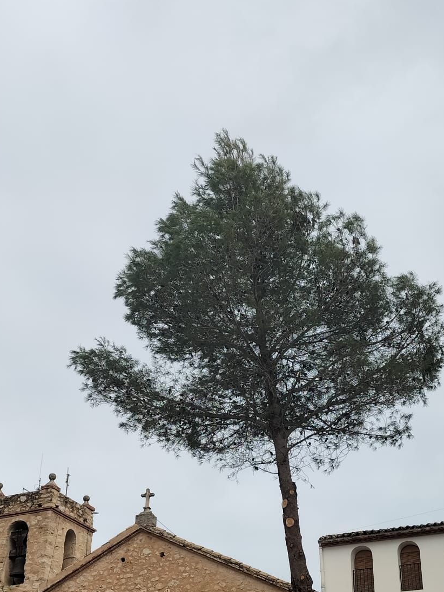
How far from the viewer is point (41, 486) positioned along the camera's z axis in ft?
86.3

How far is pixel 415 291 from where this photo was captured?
47.9 feet

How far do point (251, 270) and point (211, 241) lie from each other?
814mm

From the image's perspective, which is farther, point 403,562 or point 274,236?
point 403,562

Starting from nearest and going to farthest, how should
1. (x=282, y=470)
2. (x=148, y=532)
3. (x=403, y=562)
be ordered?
1. (x=282, y=470)
2. (x=403, y=562)
3. (x=148, y=532)

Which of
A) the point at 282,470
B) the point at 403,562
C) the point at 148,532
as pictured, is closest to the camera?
the point at 282,470

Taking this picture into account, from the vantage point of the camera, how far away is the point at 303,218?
1472 centimetres

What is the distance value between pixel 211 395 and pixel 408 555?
731cm

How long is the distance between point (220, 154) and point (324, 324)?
11.7 feet

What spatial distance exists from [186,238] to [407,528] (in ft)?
28.6

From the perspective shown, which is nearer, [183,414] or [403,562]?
[183,414]

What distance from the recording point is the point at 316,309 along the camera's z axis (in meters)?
13.5

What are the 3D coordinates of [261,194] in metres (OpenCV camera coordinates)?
(0.64, -1.64, 14.53)

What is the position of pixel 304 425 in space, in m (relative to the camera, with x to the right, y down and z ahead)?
(1.30, 2.03, 13.79)

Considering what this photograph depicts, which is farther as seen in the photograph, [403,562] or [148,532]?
[148,532]

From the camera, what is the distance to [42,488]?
26.2m

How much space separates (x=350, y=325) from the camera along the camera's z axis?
1406 cm

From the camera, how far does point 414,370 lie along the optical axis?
14084 mm

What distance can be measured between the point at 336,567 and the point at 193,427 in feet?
21.7

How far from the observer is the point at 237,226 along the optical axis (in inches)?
553

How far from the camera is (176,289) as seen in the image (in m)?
14.3

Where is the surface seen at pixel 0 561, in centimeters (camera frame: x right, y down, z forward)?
(-644, 771, 2537)

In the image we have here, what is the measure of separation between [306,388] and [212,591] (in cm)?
869
